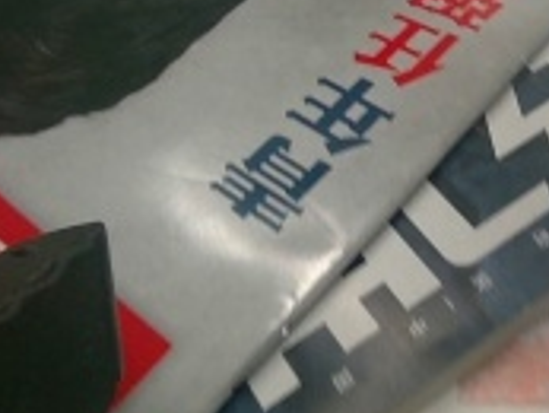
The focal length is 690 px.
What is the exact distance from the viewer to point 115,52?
154 millimetres

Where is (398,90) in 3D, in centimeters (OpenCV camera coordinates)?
(2.4, -2.3, 13.3)

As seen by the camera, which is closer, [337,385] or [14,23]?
[337,385]

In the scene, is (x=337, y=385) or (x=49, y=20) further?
(x=49, y=20)

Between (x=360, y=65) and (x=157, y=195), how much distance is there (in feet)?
0.15

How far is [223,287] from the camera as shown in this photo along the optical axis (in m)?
0.12

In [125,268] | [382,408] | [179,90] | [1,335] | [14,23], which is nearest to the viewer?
[1,335]

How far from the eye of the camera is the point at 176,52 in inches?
5.93

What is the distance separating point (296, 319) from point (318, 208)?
21 mm

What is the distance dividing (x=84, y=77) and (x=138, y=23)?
18mm

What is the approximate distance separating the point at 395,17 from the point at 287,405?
8.3 cm

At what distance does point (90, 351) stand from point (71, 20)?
0.10 meters

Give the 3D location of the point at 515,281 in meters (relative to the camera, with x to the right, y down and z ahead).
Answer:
(0.040, 0.012, 0.109)

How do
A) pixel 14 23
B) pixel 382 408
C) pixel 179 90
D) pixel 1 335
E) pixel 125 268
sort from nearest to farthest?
pixel 1 335, pixel 382 408, pixel 125 268, pixel 179 90, pixel 14 23

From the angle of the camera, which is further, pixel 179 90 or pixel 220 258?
pixel 179 90

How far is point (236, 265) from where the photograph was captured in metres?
0.12

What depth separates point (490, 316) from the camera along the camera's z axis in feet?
0.35

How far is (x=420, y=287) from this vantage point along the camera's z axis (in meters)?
0.11

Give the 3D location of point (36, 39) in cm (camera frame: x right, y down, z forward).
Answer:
(-5.1, -3.7, 16.1)

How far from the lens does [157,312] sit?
11.7cm

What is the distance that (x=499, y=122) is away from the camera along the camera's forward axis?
127mm

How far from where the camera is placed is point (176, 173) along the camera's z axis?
133 mm

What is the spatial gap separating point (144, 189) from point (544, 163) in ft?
0.24
